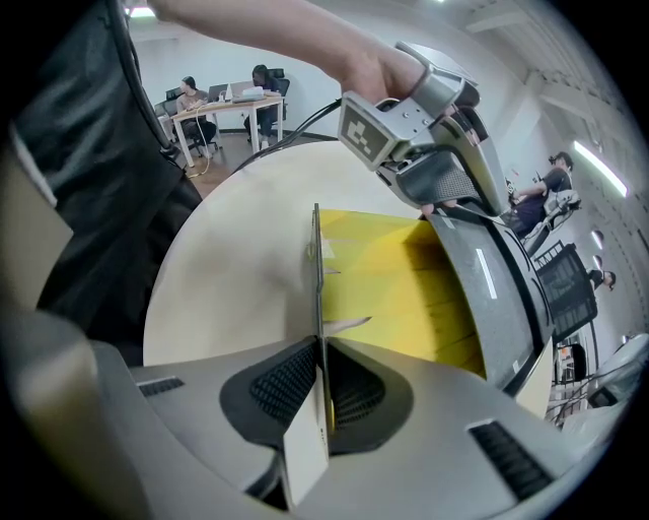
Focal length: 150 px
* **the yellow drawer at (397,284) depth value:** 6.0in
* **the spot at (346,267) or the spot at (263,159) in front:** The spot at (346,267)
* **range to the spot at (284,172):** 10.3in
